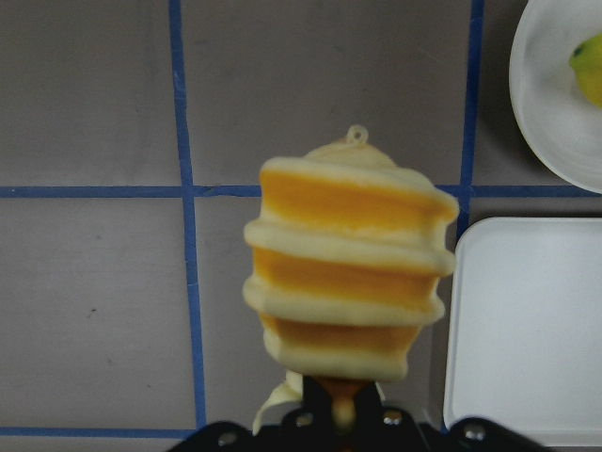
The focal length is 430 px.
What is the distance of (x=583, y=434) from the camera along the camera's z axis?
422 mm

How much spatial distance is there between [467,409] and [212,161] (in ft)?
1.10

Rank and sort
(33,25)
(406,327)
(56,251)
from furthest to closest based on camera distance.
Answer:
(56,251), (33,25), (406,327)

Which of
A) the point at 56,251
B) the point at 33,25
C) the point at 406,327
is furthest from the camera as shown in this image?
the point at 56,251

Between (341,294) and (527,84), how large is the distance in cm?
31.5

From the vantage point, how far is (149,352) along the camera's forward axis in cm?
41.1

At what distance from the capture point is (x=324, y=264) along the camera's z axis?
4.31 inches

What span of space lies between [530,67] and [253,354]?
0.34 m

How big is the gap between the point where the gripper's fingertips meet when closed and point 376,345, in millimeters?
51

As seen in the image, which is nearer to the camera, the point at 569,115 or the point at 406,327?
the point at 406,327

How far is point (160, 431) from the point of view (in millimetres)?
430

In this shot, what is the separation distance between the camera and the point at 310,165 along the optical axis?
112 mm

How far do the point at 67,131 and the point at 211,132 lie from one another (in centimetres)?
12.2

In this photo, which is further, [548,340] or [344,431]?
[548,340]

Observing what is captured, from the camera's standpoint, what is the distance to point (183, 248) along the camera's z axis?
388 mm

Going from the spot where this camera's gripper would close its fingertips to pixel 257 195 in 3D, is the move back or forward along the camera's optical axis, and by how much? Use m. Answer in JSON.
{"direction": "forward", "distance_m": 0.217}

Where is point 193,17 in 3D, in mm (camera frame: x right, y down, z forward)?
(-90, -164, 345)

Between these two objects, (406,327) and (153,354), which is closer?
(406,327)

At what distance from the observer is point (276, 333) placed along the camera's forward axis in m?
0.12

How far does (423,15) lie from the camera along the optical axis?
0.34m

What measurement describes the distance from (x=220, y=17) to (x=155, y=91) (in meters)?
0.08

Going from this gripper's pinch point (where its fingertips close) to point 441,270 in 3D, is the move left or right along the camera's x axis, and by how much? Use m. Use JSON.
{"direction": "right", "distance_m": 0.025}

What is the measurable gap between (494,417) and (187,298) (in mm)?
315

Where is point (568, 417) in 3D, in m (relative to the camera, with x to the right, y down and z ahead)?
(0.254, 0.189, 0.418)

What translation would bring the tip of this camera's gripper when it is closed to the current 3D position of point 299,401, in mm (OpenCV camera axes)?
(-13, -6, -27)

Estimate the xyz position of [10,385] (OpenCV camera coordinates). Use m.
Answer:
(-0.289, 0.159, 0.421)

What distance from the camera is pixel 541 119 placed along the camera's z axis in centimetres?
35.2
